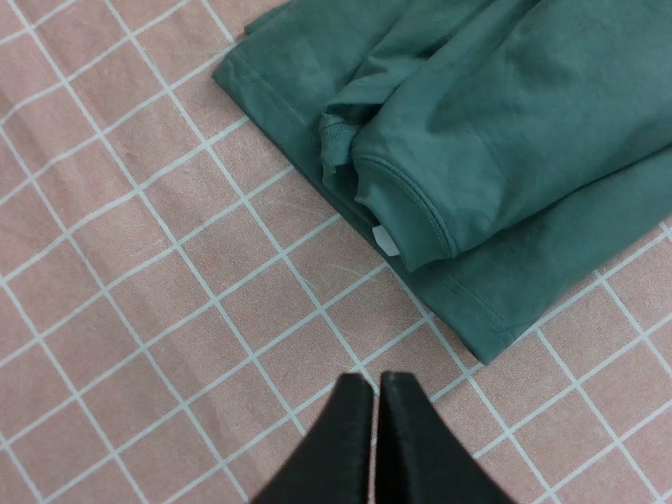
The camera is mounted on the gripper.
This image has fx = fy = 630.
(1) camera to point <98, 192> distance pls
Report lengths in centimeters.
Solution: 37.3
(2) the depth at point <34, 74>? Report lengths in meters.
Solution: 0.383
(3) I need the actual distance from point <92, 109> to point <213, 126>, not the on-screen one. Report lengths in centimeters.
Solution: 7.2
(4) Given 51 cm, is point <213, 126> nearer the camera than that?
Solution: yes
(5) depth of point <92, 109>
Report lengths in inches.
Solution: 15.0
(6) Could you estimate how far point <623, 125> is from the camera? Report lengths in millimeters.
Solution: 316
